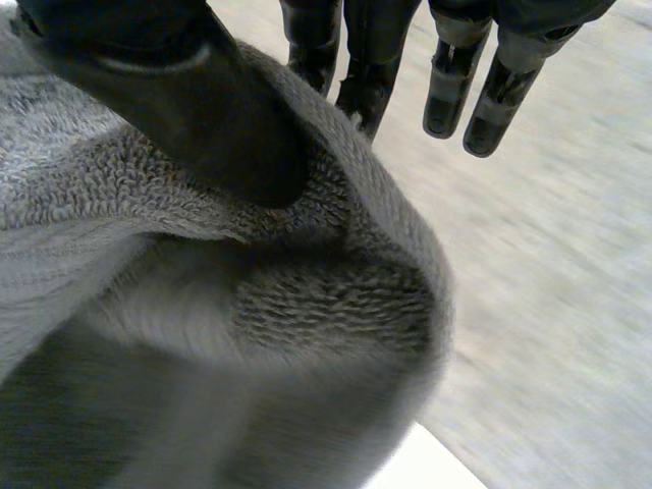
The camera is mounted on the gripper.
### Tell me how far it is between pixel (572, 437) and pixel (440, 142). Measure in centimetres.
41.1 cm

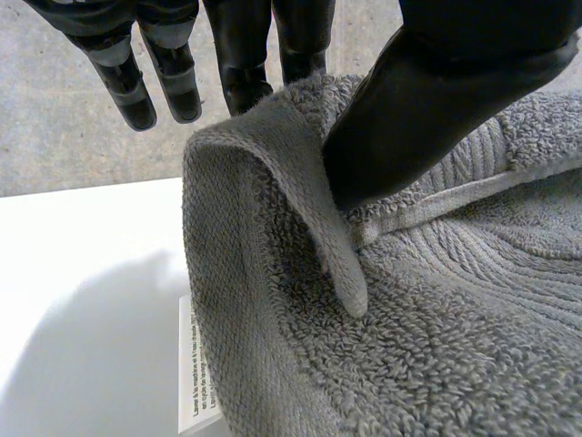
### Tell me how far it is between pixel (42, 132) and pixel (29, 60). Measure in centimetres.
8.2 cm

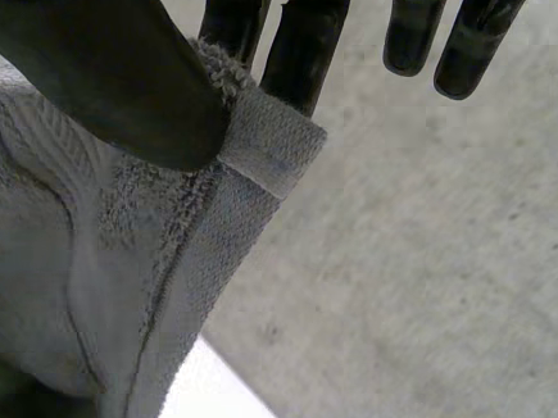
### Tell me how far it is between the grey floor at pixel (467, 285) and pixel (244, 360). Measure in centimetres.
29.5 cm

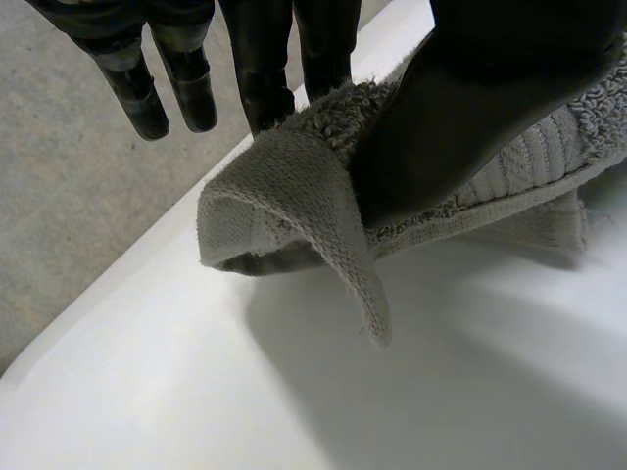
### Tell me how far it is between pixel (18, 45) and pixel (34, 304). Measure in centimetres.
34.1 cm

